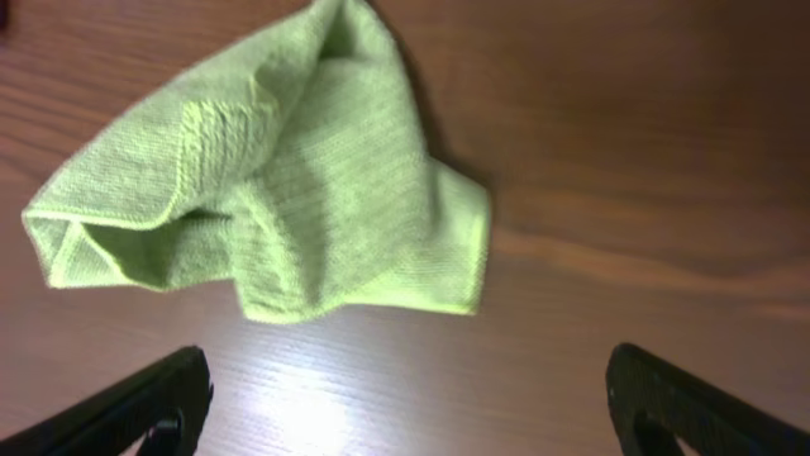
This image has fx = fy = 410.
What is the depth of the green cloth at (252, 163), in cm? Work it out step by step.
Real size ≈ 17.0 cm
Endpoints: (55, 173), (426, 155)
Size in the image = √((426 - 55)² + (173 - 155)²) = 371 px
Distance = focal length × real size / size in the image = 410 × 17.0 / 371 = 18.8 cm
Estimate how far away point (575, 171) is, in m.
0.21
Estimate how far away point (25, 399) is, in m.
0.27
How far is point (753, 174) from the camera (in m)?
0.20
